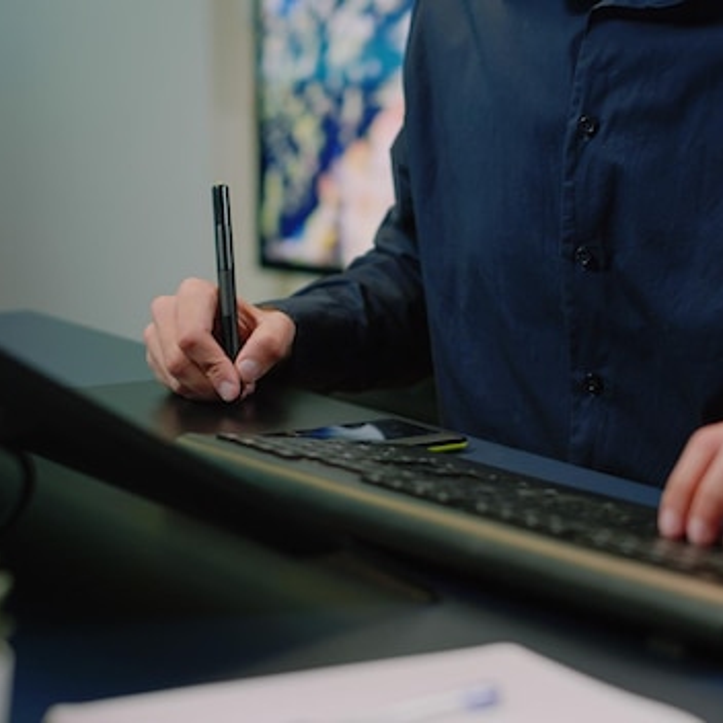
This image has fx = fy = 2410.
**quick check: the black stylus pen located at <224, 270> or the spot at pixel <105, 555> closer to cam? Reply in plain English.**
The spot at pixel <105, 555> is nearer.

**So how far away from us is the black keyboard located at <576, 545> in this picture? [feet] Reply in plain English.**
About 3.8 ft.

**Does the camera see the spot at pixel <721, 29> at a greater distance than the spot at pixel <701, 611>? Answer yes or no.**
yes

**I want to know how far the spot at pixel <187, 333> is from the camera. [feet] Reply in plain English.**
The depth is 5.4 ft.

